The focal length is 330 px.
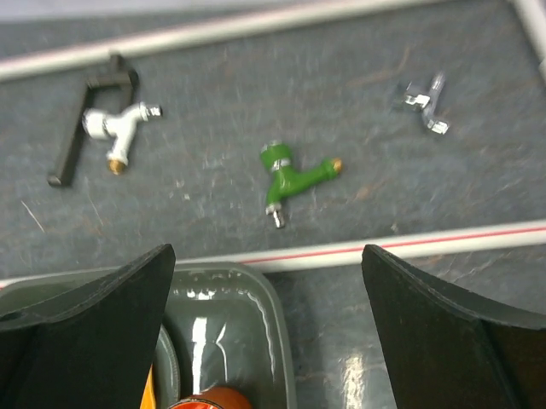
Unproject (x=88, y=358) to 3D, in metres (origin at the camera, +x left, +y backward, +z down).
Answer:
(0.045, -0.080, 0.037)

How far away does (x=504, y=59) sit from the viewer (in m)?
0.452

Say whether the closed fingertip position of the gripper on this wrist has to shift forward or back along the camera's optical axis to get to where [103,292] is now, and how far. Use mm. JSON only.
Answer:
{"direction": "back", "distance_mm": 58}

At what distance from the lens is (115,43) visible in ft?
1.766

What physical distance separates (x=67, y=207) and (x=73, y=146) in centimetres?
9.2

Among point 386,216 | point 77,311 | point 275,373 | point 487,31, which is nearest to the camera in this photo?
point 77,311

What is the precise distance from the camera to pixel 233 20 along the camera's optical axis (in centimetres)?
52.3

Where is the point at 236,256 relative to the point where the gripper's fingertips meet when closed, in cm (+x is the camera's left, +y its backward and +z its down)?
(3.9, -24.0, 3.9)

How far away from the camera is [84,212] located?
1.516 ft

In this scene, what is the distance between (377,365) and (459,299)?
30.4 cm

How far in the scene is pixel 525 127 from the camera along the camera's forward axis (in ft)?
1.355

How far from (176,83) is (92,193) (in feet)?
0.692

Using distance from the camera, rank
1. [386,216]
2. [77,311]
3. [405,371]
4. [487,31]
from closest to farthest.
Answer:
[77,311] → [405,371] → [386,216] → [487,31]

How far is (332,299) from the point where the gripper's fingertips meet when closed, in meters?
0.251

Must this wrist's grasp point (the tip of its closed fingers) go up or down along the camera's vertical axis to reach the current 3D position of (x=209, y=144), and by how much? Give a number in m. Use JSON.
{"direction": "up", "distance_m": 0.107}

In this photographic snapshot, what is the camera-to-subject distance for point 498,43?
0.462 m

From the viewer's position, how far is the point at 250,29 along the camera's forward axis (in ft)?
1.719

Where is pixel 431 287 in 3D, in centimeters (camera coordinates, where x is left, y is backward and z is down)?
(-4.5, -9.4, 2.3)

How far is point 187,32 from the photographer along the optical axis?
52.8 centimetres

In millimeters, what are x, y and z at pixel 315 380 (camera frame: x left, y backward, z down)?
(-46, -349, 185)

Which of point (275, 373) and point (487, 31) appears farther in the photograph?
point (487, 31)

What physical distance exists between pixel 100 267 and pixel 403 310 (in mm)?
422

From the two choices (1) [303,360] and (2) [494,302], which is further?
(1) [303,360]

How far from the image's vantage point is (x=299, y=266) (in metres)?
0.376

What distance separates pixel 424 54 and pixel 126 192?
46.6 cm

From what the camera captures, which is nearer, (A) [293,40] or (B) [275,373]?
(B) [275,373]

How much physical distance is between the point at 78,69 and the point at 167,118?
21.0 centimetres
